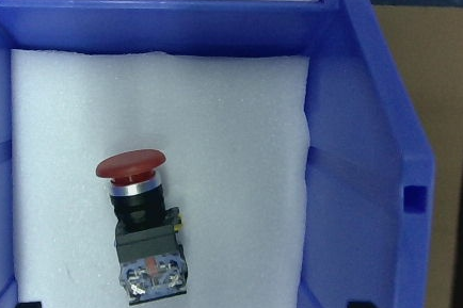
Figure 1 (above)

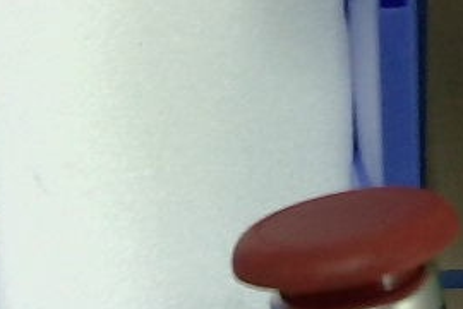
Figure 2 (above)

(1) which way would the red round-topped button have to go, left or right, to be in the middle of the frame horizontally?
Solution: Left.
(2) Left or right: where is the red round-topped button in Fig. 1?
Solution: Left.
